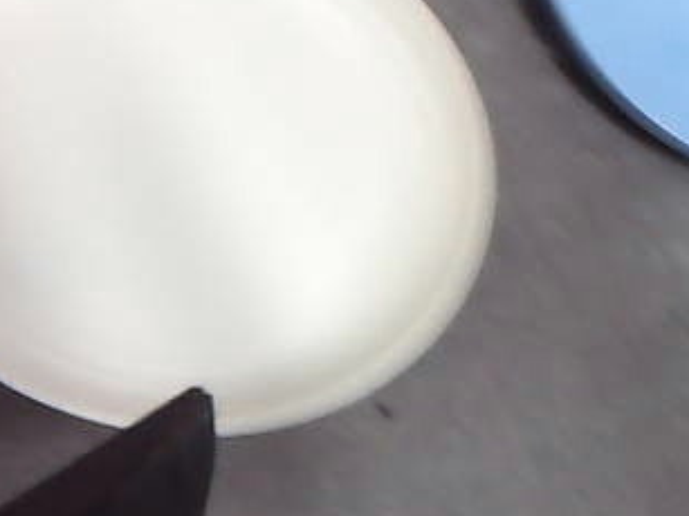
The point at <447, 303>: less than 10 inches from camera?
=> No.
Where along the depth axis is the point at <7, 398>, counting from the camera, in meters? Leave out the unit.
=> 0.324
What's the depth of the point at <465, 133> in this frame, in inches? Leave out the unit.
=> 15.0
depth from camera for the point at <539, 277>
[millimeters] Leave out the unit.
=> 387
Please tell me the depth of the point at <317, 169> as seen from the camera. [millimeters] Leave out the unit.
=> 375
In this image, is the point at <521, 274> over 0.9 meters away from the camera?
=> No.
